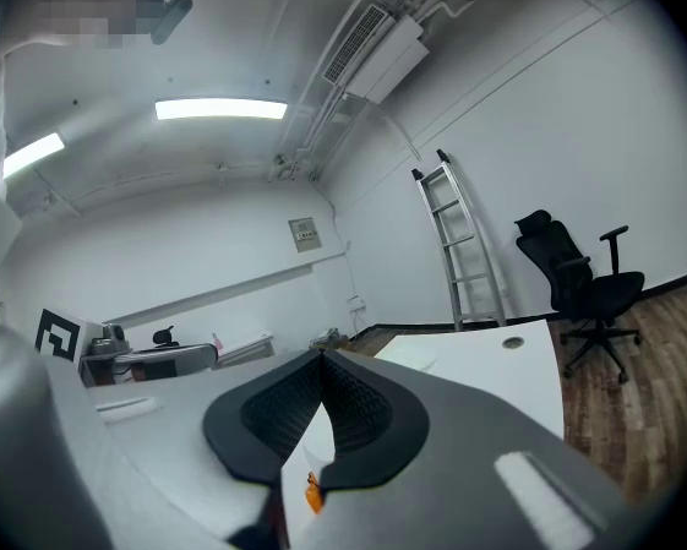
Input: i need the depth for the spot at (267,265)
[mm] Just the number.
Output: 2316
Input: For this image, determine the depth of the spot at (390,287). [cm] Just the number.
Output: 252.6
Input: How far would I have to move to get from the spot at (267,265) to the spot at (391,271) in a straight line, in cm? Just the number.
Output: 164.6
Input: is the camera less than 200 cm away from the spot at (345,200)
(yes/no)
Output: no
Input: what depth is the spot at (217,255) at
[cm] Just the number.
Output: 197.8
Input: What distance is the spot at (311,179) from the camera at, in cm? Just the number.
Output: 288.9
